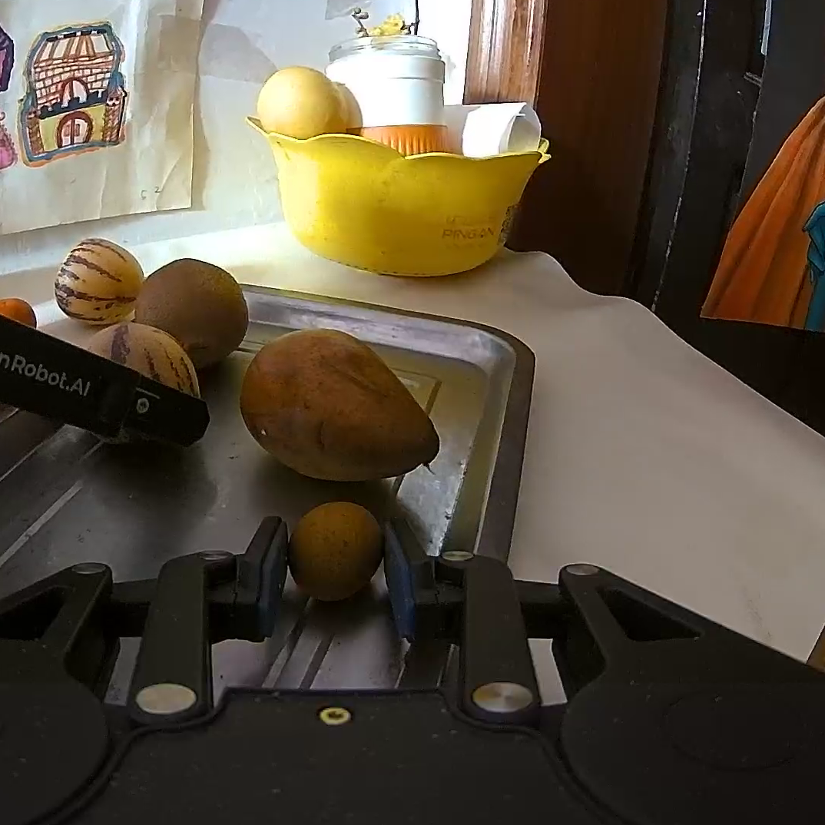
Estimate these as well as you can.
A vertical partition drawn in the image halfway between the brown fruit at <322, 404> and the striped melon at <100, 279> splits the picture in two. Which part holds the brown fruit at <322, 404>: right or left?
right
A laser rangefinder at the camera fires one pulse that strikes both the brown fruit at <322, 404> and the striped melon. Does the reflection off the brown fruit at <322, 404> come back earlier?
yes
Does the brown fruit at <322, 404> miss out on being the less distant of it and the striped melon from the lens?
no
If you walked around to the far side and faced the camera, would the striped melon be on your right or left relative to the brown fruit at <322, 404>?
right
